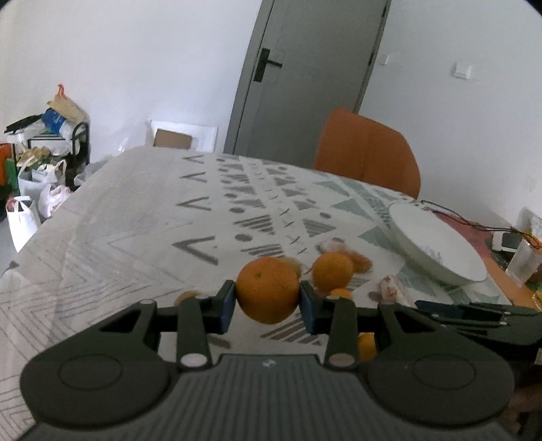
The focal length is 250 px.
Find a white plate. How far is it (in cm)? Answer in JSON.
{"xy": [428, 239], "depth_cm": 38.7}
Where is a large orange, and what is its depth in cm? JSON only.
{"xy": [266, 284], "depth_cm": 13.5}
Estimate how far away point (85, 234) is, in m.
0.200
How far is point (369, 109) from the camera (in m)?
1.534
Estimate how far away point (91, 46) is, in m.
1.008
